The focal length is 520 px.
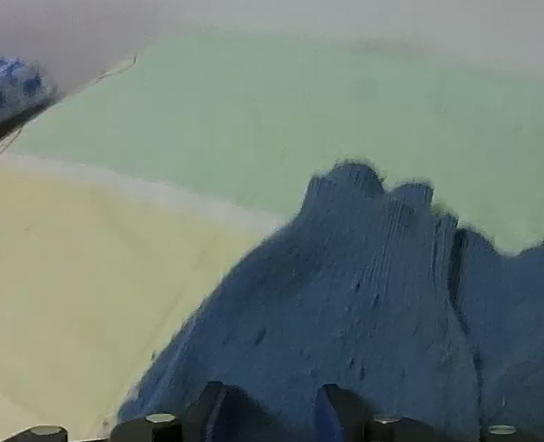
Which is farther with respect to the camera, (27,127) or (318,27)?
(318,27)

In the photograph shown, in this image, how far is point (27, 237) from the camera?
249 millimetres

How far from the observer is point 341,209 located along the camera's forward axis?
0.710ft

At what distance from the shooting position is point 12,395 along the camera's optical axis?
17.6cm

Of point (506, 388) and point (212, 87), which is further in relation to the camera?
point (212, 87)

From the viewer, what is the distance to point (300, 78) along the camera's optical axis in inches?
14.75

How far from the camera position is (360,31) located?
0.41 m

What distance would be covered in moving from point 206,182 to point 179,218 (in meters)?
0.03

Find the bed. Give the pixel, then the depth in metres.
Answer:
(9, 246), 0.244 metres

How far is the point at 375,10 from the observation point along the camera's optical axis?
39.5 cm

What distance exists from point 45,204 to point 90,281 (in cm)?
7.4

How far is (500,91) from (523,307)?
0.23 meters

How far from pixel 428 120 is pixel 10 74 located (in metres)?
0.40

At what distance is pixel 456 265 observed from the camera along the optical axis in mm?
206

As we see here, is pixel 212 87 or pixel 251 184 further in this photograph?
pixel 212 87

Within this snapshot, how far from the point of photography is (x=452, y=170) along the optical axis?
0.28 metres

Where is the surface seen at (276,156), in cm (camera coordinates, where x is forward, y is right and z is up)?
(29.6, 0.2, 3.6)

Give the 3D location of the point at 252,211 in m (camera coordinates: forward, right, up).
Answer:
(0.259, -0.010, 0.005)
